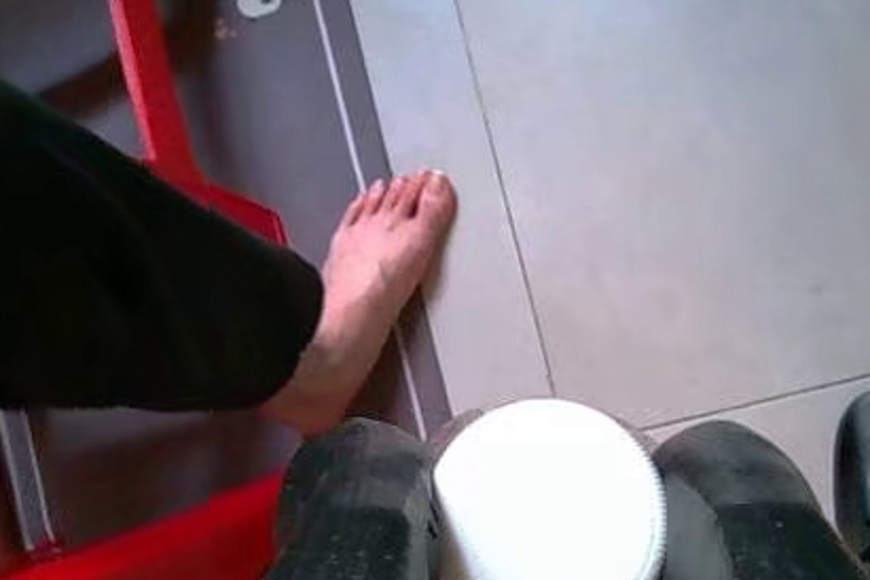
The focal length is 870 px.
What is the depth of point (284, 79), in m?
0.761
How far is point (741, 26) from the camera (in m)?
0.631
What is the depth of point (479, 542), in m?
0.093
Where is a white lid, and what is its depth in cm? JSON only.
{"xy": [549, 494], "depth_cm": 9.5}
